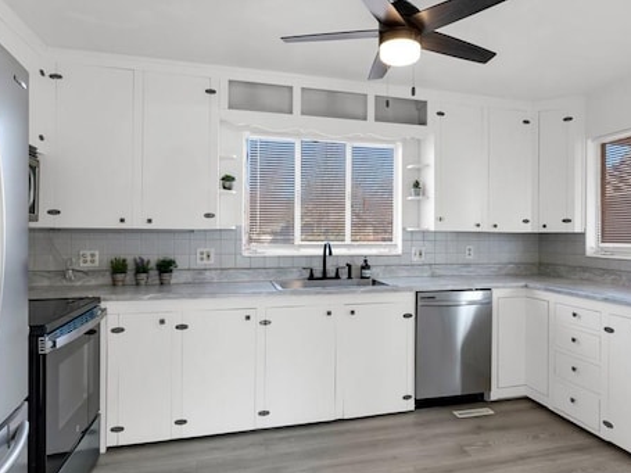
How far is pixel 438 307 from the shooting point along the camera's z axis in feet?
10.9

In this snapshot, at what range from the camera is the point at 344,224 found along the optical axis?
3911mm

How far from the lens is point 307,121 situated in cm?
348

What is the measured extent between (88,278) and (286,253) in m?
1.42

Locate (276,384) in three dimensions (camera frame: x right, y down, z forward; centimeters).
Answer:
(-25, 98, 307)

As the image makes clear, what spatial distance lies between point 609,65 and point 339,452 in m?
3.18

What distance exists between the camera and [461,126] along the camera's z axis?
3.74 m

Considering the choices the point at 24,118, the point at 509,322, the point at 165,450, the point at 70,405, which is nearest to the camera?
the point at 24,118

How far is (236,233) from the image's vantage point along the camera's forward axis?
11.9 ft

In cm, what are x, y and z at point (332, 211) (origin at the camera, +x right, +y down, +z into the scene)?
(15, -21, 389)

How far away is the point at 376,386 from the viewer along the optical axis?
10.6 feet

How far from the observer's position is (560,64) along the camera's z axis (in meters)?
3.02

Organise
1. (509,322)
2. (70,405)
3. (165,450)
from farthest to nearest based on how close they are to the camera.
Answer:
(509,322), (165,450), (70,405)

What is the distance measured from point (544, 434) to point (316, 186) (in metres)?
2.49

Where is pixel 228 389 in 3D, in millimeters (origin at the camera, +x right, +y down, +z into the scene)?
(-550, 979, 3007)

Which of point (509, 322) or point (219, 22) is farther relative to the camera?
point (509, 322)

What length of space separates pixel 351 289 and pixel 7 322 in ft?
7.01

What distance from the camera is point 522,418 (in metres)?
3.16

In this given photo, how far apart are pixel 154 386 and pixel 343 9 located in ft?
8.09

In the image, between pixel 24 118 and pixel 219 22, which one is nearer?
pixel 24 118

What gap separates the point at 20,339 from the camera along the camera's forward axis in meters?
1.47

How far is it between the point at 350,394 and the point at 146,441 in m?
1.31
